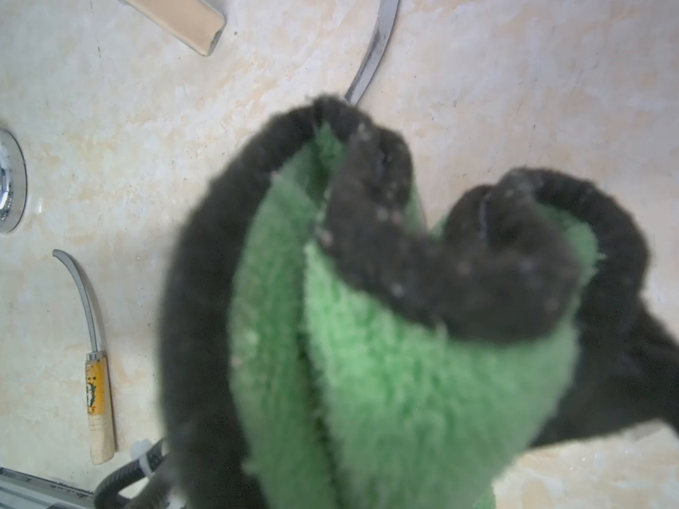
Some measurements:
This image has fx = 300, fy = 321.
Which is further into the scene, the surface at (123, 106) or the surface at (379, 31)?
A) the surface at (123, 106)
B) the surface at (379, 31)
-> A) the surface at (123, 106)
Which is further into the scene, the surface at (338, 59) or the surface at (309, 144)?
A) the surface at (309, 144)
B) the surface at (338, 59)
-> B) the surface at (338, 59)
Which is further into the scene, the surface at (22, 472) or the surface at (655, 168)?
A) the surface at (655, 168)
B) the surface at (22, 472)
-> B) the surface at (22, 472)
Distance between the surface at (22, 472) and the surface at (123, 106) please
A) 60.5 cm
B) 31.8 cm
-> A) 60.5 cm
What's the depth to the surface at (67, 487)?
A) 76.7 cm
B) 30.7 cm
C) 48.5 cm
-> C) 48.5 cm
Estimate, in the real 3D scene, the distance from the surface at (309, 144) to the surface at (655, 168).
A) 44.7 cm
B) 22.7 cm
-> B) 22.7 cm
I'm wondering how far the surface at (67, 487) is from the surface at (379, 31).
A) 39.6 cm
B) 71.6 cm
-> B) 71.6 cm
